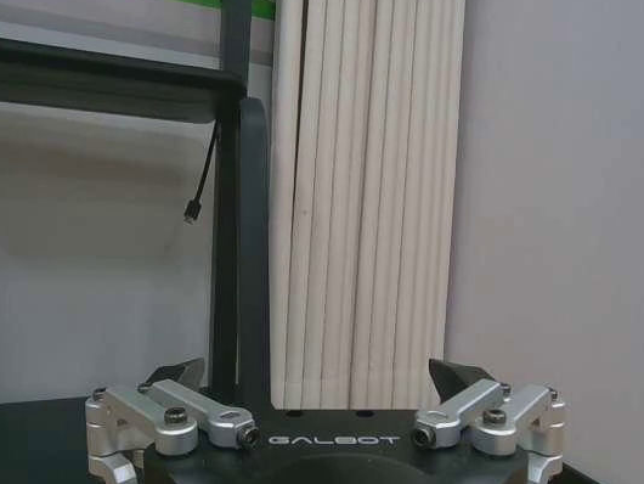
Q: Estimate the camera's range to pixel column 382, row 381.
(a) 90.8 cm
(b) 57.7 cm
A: a
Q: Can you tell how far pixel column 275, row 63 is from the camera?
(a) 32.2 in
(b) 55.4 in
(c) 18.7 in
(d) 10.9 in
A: a
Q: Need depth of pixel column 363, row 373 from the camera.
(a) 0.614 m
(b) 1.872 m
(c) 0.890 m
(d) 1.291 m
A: c
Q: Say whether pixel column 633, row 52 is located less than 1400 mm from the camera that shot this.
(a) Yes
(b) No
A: a
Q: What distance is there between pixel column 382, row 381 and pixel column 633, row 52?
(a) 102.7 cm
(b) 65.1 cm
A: b
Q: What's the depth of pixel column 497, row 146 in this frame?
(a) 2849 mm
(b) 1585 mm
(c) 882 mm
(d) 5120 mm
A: c
